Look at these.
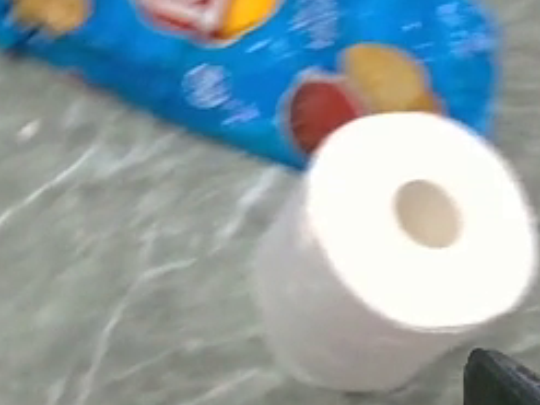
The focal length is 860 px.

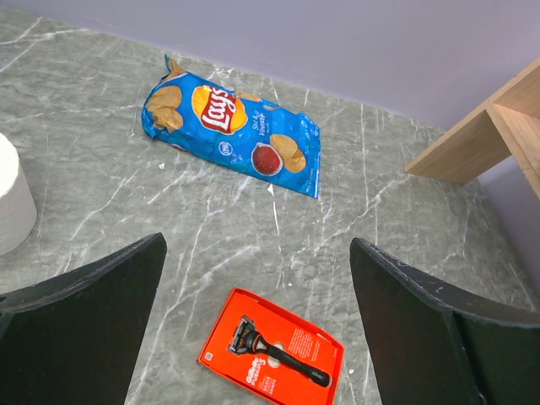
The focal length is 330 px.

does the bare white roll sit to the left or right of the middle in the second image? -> Left
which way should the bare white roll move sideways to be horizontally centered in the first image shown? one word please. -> Left
